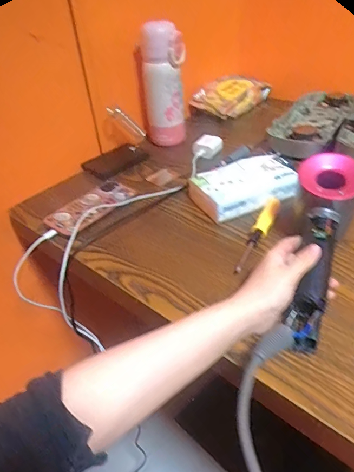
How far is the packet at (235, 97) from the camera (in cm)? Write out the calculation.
Opposite edges: (189, 104), (270, 87)
Actual span across the view: about 18.4 cm
Span in pixels = sqrt((270 - 189)^2 + (104 - 87)^2) = 83 px
Focal length: about 370 px
Depth = focal length * actual span / span in pixels = 370 * 18.4 / 83 = 82.0 cm
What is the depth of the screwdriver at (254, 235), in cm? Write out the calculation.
Opposite edges: (277, 198), (235, 273)
Actual span across the view: about 11.5 cm
Span in pixels = sqrt((277 - 235)^2 + (273 - 198)^2) = 86 px
Depth = focal length * actual span / span in pixels = 370 * 11.5 / 86 = 49.5 cm
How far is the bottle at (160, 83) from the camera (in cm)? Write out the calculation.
Opposite edges: (162, 20), (162, 146)
Actual span across the view: about 21.5 cm
Span in pixels = 146 - 20 = 126 px
Depth = focal length * actual span / span in pixels = 370 * 21.5 / 126 = 63.1 cm
